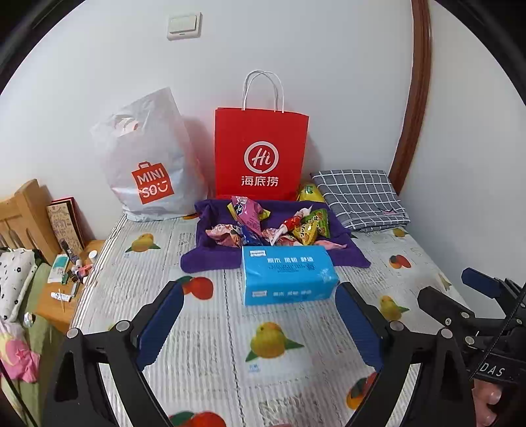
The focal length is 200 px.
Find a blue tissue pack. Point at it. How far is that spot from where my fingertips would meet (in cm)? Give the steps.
Where the fingertips would meet: at (258, 280), depth ≈ 13.1 cm
Blue tissue pack: at (278, 275), depth ≈ 30.4 cm
Forward = object depth − fingertip depth = 30.4 − 13.1 = 17.3 cm
Right of the fingertips ≈ 3.0 cm
Down from the fingertips ≈ 3.8 cm
Distance = √(forward² + right² + down²) = √(17.3² + 3.0² + 3.8²) = 18.0 cm
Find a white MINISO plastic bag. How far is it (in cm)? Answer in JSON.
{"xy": [143, 148], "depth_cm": 35.9}
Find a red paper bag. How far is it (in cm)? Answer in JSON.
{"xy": [260, 146], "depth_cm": 45.6}
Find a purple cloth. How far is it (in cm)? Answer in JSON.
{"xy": [209, 255], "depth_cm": 36.0}
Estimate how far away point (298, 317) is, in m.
0.30
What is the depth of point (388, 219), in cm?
54.1
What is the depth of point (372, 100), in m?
0.50
